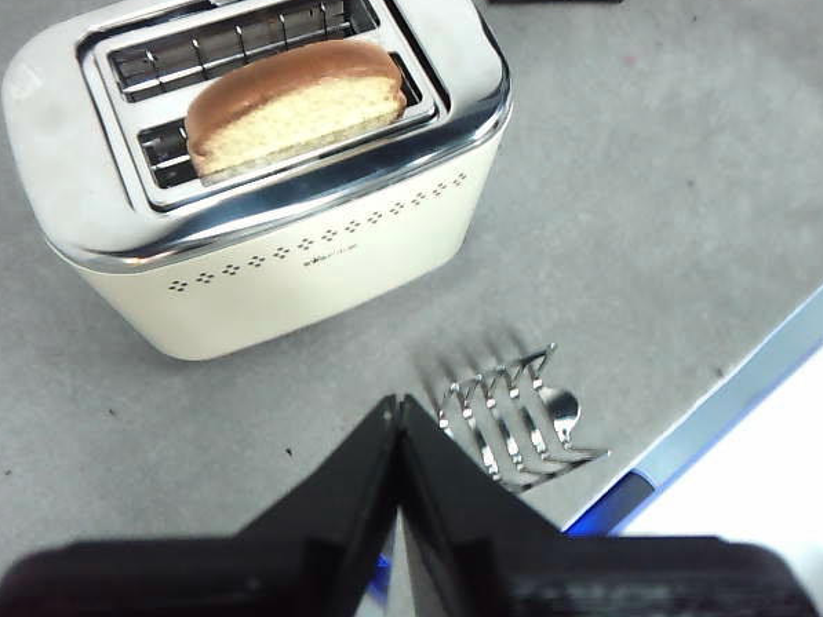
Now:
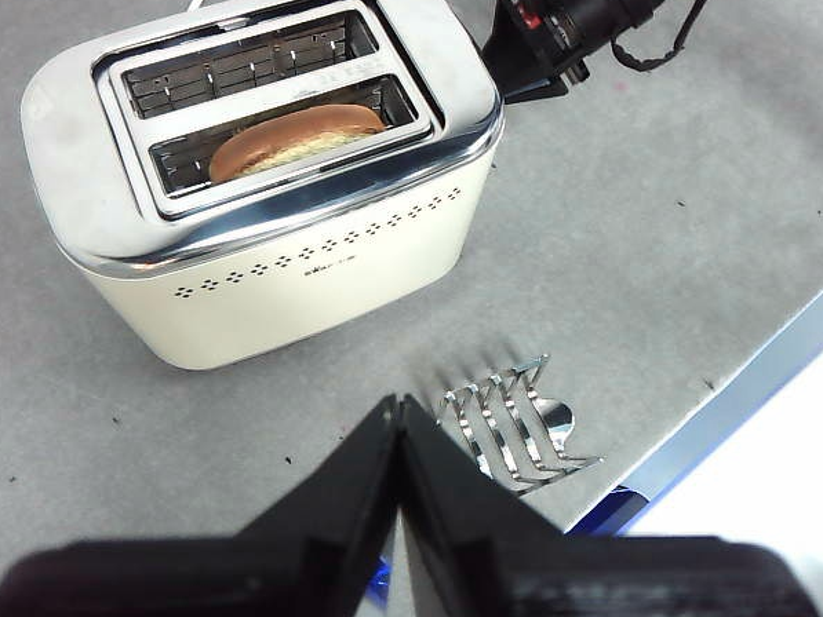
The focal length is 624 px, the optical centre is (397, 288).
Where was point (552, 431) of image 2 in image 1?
[557, 421]
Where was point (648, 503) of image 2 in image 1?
[655, 491]
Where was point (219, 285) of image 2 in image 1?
[215, 278]
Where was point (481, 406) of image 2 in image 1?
[486, 396]
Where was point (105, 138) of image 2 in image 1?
[91, 123]
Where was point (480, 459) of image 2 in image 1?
[485, 450]
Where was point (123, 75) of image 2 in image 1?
[109, 54]
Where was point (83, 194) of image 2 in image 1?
[69, 185]
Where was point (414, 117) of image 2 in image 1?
[417, 99]
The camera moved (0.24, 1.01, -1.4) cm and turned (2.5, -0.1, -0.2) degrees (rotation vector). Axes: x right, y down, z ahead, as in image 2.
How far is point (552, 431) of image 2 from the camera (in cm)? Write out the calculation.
Match in image 1: (557, 421)
Lens distortion: small
Without the rotation = (557, 421) rotated by (-2.5, 0.1, 0.2) degrees = (559, 450)
Disparity in y = 450 − 431 = 19 px
Pixels from centre = 450 − 288 = 162 px
Depth = (focal length × move down − pixels from centre × move ahead) ÷ disparity = (624 × 1.01 − 162 × (-1.4)) ÷ 19 = (630.24 − (-226.8)) ÷ 19 = 857.04 ÷ 19 = 45.1 cm
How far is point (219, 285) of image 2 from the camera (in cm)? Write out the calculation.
Match in image 1: (215, 278)
Lens distortion: small
Without the rotation = (215, 278) rotated by (-2.5, 0.1, 0.2) degrees = (216, 305)
Disparity in y = 305 − 285 = 20 px
Pixels from centre = 305 − 288 = 17 px
Depth = (focal length × move down − pixels from centre × move ahead) ÷ disparity = (624 × 1.01 − 17 × (-1.4)) ÷ 20 = (630.24 − (-23.8)) ÷ 20 = 654.04 ÷ 20 = 32.7 cm
